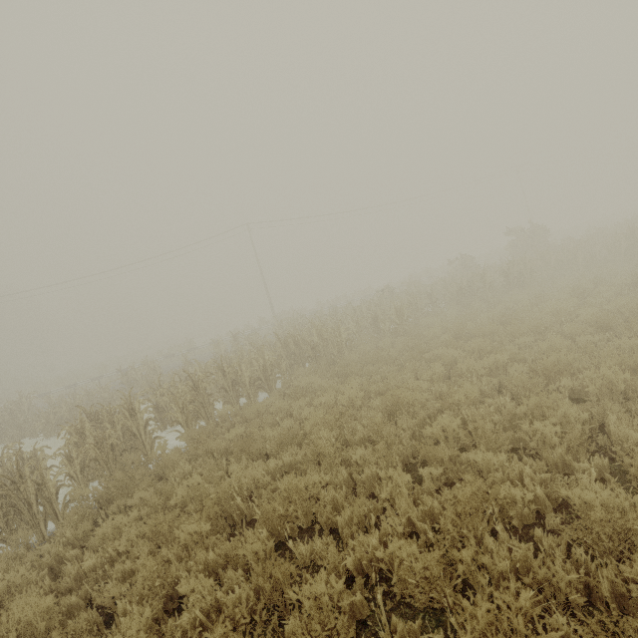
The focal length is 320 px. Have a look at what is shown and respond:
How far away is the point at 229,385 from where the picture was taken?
34.6 feet

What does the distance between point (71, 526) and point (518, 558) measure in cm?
697

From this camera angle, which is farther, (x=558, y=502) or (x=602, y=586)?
(x=558, y=502)

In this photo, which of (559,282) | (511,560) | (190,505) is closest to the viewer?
(511,560)

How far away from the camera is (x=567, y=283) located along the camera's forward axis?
12734 millimetres

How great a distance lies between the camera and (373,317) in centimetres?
1523

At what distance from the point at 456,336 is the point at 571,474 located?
279 inches

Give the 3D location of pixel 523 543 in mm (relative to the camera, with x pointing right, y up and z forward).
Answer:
(2034, -2232, 3168)

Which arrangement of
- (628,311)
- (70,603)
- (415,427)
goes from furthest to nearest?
(628,311) > (415,427) > (70,603)

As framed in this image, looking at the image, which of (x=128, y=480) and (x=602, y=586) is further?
(x=128, y=480)

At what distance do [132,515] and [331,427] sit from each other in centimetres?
361

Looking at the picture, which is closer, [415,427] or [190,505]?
[190,505]

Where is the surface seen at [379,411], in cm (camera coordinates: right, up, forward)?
(130, -198, 686)

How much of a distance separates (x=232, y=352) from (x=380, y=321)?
28.8 feet

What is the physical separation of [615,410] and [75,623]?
25.5ft

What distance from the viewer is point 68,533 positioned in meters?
5.36

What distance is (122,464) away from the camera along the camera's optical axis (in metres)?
7.79

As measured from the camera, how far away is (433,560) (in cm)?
283

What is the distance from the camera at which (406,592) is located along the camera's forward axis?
3150 mm

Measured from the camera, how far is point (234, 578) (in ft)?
11.9

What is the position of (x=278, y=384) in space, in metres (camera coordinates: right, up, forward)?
(-1.65, -2.67, 13.04)

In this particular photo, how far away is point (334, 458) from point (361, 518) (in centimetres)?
121

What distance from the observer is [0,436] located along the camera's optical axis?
55.6 feet
